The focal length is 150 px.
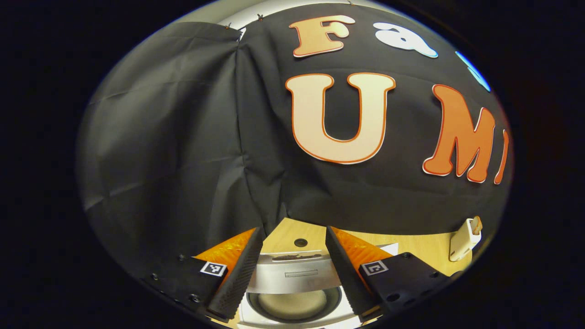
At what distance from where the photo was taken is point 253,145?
577mm

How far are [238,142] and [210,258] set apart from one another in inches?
23.24

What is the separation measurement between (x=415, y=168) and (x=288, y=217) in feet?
1.76

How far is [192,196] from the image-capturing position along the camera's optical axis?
47.1 cm

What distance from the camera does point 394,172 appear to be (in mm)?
298

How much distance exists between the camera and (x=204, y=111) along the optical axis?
18.57 inches

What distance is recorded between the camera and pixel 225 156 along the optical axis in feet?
1.88

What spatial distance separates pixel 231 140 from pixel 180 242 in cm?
56.7

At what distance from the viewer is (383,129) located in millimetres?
279

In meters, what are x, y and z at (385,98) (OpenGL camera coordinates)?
(0.211, 0.178, -0.248)

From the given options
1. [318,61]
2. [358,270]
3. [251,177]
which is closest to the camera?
[358,270]

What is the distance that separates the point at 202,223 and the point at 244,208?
0.21 m

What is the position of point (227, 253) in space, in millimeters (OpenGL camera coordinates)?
(-50, -77, -87)

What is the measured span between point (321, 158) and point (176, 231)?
2.081 ft

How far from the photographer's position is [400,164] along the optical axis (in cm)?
28.3

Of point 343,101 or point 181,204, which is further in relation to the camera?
point 181,204

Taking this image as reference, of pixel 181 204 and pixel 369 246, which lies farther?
pixel 181 204

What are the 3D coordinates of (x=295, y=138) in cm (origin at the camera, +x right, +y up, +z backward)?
(0.9, 10.0, -43.7)

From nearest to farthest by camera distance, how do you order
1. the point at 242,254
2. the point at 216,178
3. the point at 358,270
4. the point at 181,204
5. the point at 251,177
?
the point at 358,270, the point at 242,254, the point at 181,204, the point at 216,178, the point at 251,177

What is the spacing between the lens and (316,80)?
33.2cm

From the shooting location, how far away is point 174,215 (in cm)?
40.0

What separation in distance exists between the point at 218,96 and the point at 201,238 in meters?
0.72

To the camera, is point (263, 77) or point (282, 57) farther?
point (263, 77)
